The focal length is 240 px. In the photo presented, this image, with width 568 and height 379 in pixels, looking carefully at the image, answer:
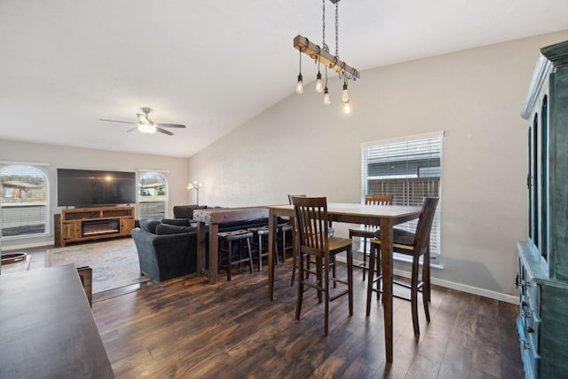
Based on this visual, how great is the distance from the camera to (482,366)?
1.73 metres

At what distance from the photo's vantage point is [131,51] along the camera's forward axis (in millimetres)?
3174

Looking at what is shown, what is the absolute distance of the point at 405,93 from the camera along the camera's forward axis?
349 centimetres

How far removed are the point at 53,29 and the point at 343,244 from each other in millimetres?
3890

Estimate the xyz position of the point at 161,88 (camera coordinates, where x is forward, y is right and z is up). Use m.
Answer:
(4.08, -2.09, 1.72)

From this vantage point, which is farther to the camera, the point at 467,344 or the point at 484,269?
the point at 484,269

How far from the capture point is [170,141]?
6715 millimetres

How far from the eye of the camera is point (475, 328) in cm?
218

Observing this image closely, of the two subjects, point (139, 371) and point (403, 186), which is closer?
point (139, 371)

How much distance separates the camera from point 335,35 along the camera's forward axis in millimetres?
2871

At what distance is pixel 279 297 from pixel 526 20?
3.87 m

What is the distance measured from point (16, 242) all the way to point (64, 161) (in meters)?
2.10

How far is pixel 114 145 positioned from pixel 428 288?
24.7ft

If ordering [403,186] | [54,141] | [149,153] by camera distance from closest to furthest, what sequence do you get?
1. [403,186]
2. [54,141]
3. [149,153]

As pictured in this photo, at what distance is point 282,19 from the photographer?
9.15 feet

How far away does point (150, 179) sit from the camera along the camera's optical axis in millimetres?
7699

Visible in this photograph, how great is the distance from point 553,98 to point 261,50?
323cm

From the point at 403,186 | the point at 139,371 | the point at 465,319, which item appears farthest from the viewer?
the point at 403,186

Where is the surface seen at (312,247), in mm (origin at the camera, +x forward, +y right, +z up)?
(2242, 269, -538)

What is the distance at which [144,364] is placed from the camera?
1.71 metres

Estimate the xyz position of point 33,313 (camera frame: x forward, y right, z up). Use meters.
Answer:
(0.84, -0.88, -0.44)

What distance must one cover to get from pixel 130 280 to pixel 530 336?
13.5 ft

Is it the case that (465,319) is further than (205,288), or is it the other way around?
(205,288)
